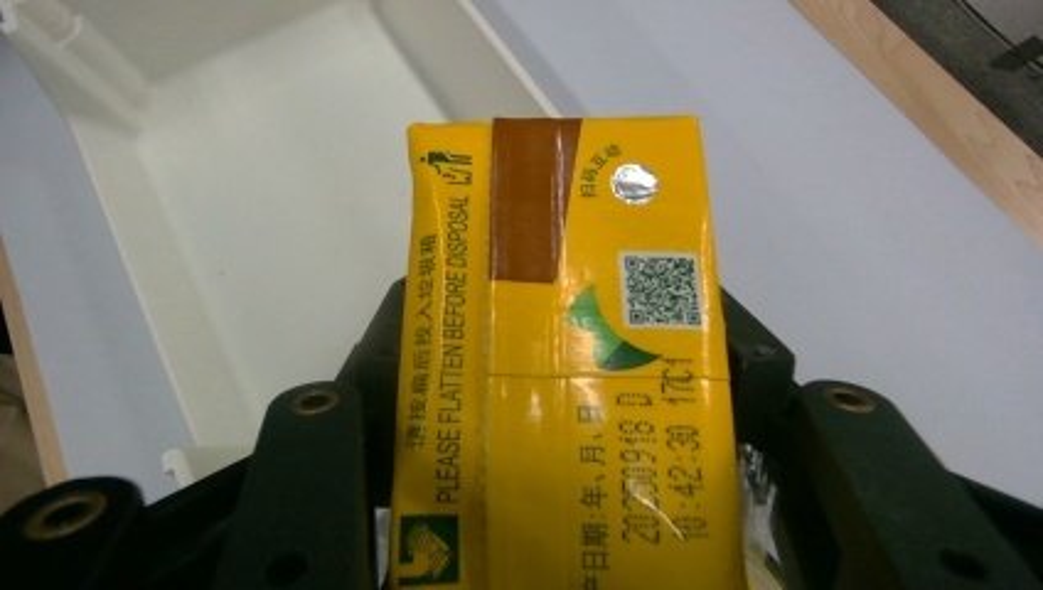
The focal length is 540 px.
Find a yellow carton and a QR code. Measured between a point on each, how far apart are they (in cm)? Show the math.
Yellow carton: at (567, 478), depth ≈ 6.9 cm
QR code: at (658, 274), depth ≈ 7.7 cm
Difference across the image ≈ 3.0 cm
Depth difference = 7.7 − 6.9 = 0.8 cm
Total distance = √(difference across the image² + depth difference²) = √(3.0² + 0.8²) = 3.1 cm
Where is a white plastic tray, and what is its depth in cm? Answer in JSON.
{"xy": [239, 104], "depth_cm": 32.7}
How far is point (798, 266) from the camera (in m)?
0.29
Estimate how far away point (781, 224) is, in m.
0.30
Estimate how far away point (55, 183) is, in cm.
31.3
